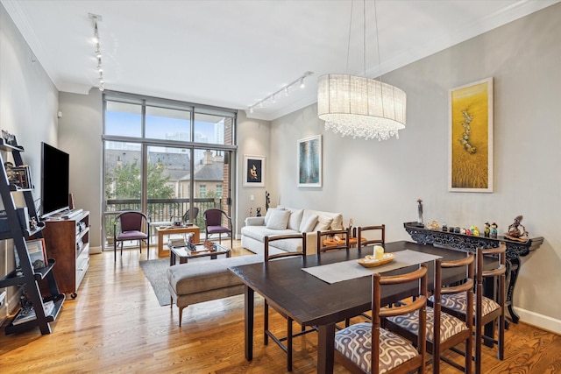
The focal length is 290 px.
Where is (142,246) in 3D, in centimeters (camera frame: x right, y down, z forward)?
(-289, 125, 609)

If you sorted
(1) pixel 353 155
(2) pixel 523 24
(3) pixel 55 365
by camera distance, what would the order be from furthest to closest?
(1) pixel 353 155
(2) pixel 523 24
(3) pixel 55 365

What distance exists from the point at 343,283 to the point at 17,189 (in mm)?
2873

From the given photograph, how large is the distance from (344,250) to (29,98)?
424 cm

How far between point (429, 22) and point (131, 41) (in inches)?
142

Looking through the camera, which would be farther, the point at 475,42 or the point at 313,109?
the point at 313,109

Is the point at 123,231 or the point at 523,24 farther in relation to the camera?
the point at 123,231

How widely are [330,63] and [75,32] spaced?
3333mm

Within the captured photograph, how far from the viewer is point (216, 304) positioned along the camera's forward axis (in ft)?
11.0

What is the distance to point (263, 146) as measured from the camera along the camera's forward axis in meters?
7.35

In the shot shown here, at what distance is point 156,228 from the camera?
5777mm

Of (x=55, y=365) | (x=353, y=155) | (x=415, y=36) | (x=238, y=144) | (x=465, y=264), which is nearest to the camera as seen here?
(x=465, y=264)

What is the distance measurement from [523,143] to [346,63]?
8.05 ft

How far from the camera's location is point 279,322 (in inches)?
115

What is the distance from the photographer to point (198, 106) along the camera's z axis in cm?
659

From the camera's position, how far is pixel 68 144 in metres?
5.30

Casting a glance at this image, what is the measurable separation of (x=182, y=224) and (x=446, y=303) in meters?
4.74

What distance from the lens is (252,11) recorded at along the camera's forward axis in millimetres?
3090

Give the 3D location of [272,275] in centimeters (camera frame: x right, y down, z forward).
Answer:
(-6, 64, 209)

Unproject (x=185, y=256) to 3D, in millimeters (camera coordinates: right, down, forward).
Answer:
(-1191, 867, 3645)

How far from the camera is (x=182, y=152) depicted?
6.54m

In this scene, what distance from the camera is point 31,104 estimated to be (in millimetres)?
3738

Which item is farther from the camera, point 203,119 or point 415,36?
point 203,119
